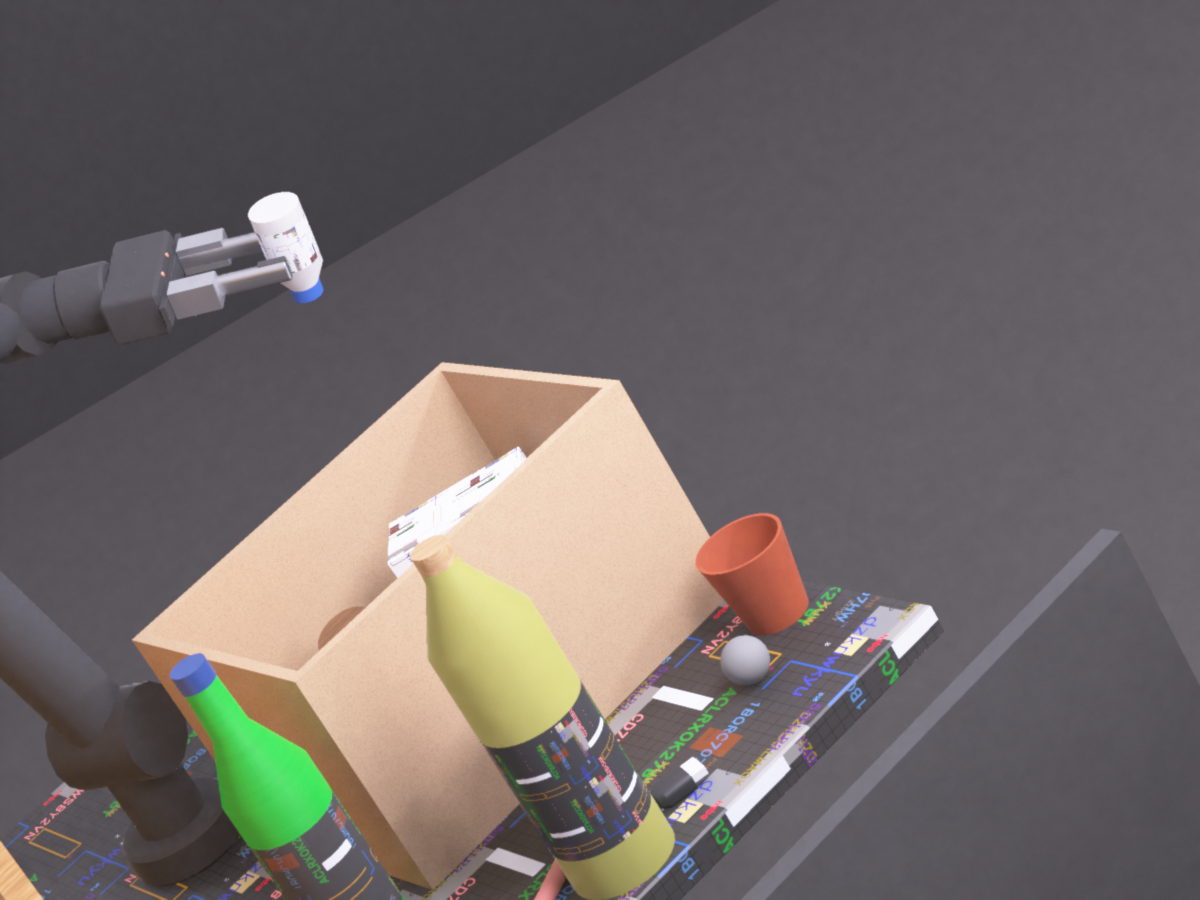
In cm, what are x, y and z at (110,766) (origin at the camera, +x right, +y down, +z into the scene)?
(-41.3, 26.7, 279.6)

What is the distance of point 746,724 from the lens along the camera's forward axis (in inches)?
102.87

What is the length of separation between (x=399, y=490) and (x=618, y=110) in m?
2.863

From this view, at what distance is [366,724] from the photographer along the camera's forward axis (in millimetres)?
2587

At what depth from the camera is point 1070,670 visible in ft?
7.737

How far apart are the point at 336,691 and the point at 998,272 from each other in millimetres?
2096

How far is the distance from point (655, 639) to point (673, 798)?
22.2cm

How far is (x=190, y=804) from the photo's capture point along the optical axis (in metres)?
2.849

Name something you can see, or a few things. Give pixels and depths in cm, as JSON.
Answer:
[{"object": "plug", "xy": [678, 784], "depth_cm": 256.0}, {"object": "bottle", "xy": [281, 801], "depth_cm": 247.9}]

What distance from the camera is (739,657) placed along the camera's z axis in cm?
263.5

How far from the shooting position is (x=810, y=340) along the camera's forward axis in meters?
4.587

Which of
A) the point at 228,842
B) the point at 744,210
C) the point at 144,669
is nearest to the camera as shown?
the point at 228,842

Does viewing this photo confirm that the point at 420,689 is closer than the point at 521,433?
Yes

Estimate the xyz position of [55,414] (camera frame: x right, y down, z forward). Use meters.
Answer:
(-0.942, -0.061, 5.726)

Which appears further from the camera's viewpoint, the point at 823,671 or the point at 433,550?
the point at 823,671

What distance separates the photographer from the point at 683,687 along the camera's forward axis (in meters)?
2.707

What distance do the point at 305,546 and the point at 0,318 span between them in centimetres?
46.6

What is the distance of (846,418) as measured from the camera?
14.261 ft
